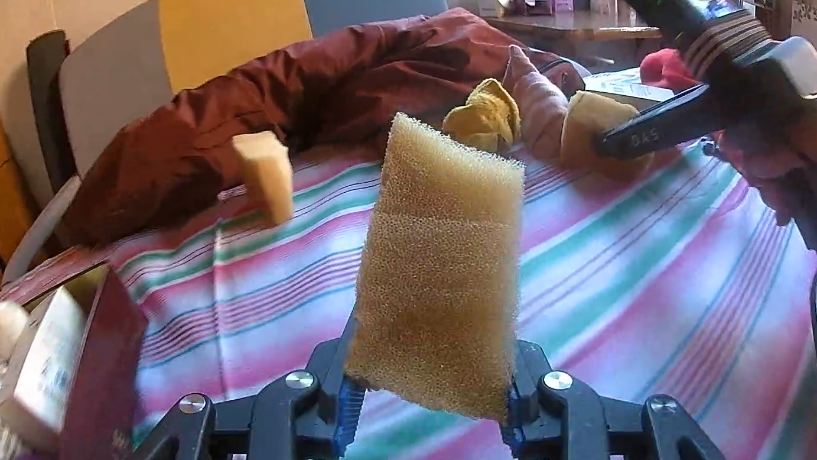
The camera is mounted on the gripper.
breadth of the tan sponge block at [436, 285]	0.04 m
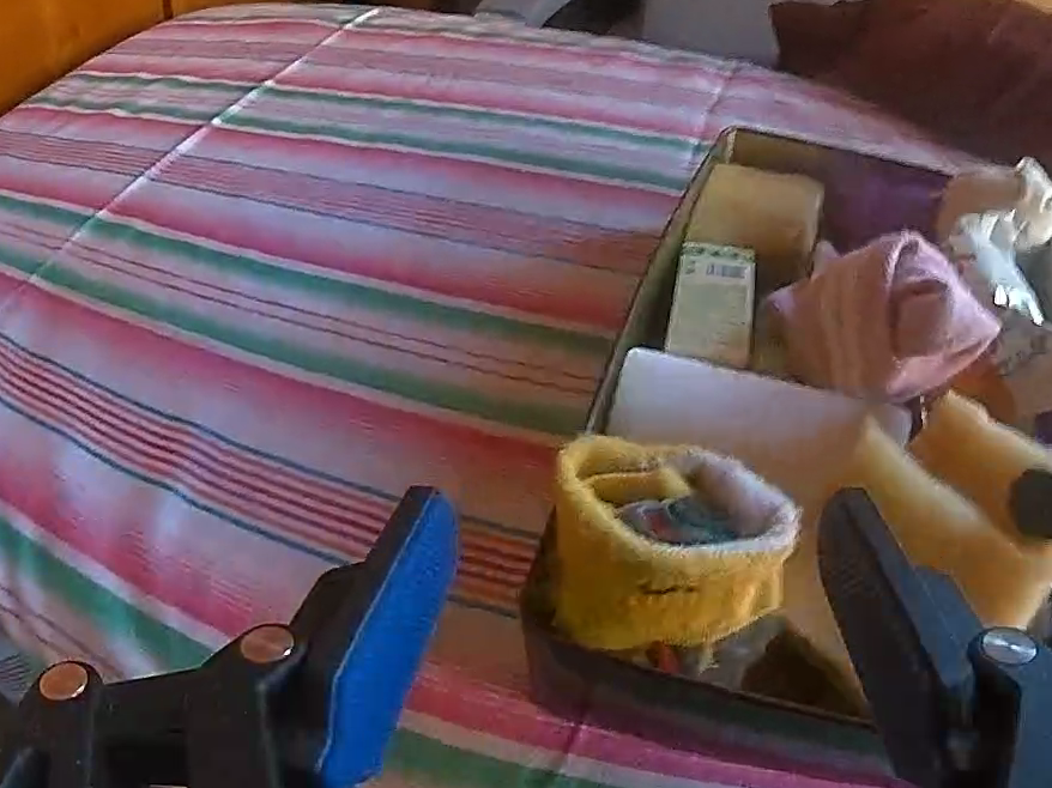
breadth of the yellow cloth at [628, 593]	0.06 m
